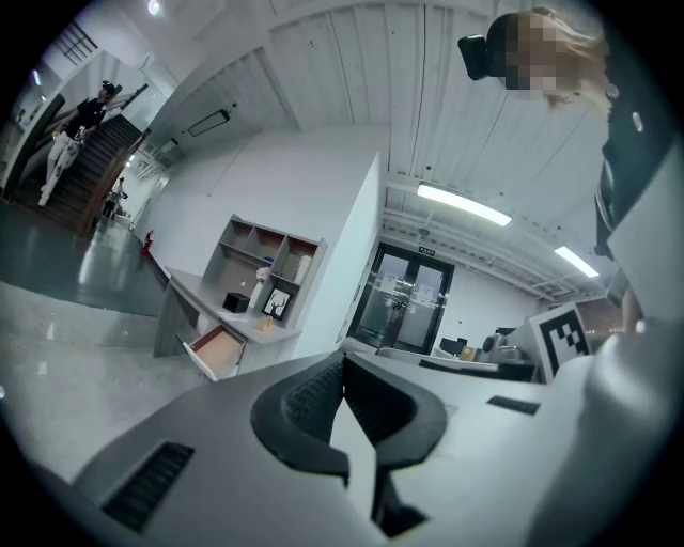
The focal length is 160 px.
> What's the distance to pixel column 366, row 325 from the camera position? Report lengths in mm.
3426 millimetres
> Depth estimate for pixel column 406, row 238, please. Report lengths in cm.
333.5 centimetres
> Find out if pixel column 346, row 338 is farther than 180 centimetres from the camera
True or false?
True
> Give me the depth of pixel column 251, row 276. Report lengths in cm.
115.7 centimetres
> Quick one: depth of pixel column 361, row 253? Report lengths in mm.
2005 millimetres
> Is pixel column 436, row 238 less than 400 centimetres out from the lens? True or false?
True
